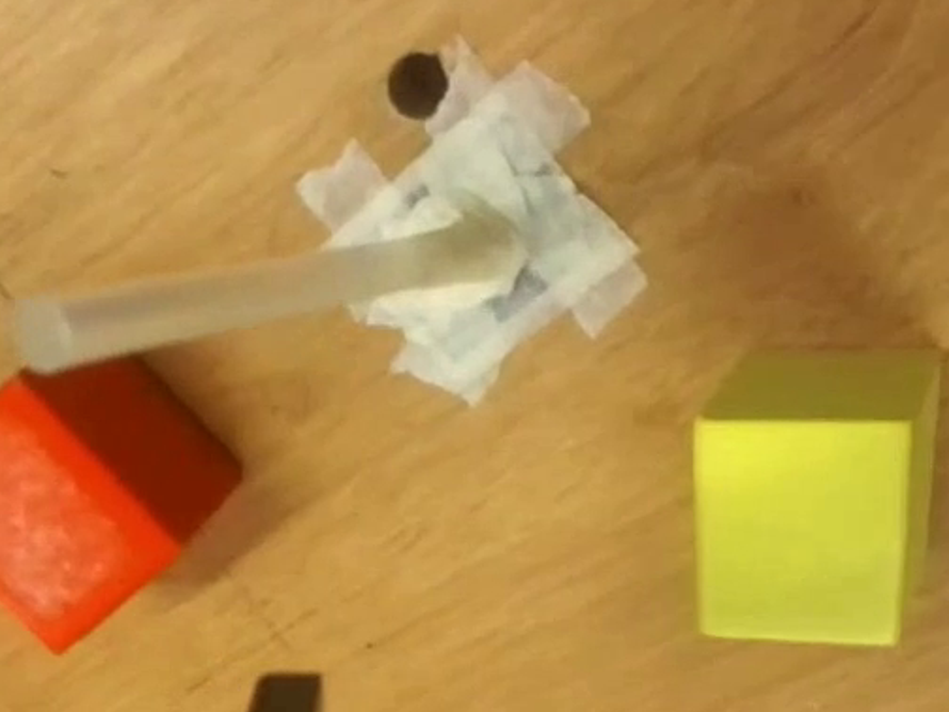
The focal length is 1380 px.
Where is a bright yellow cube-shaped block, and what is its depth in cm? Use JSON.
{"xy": [820, 420], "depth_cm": 18.2}
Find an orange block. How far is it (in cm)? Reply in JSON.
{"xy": [66, 496], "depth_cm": 21.7}
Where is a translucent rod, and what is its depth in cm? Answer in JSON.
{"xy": [159, 313], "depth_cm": 13.8}
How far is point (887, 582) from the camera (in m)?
0.186
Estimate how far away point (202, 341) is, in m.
0.231
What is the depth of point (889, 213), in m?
0.194
